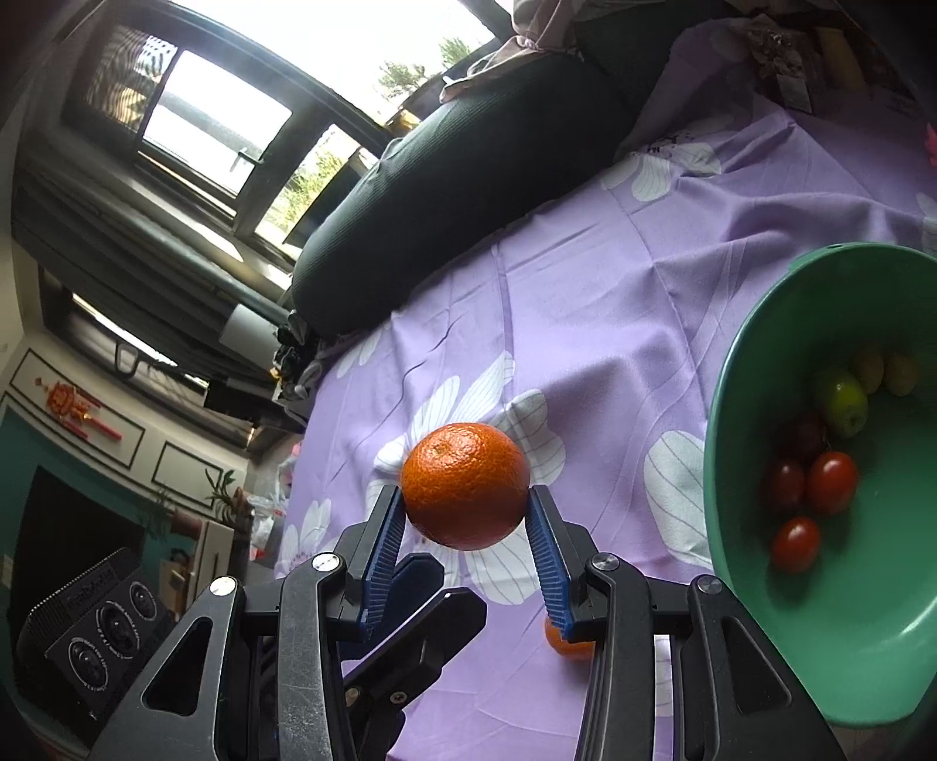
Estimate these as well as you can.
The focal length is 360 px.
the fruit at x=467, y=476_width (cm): 4.0
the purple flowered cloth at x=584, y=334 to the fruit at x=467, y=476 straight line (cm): 22.4
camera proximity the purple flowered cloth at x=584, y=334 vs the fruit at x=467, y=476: fruit
